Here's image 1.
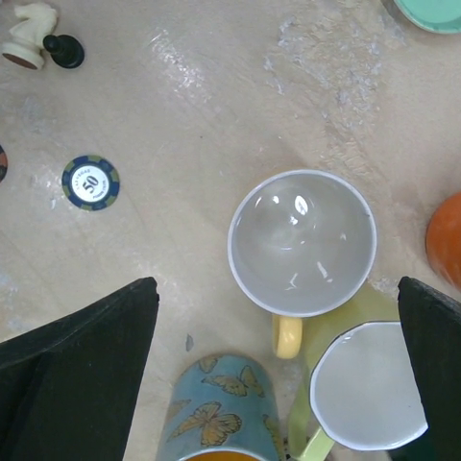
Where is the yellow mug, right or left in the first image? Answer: right
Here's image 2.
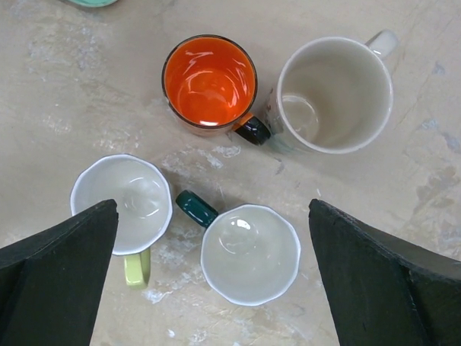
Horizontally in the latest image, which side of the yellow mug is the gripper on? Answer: right
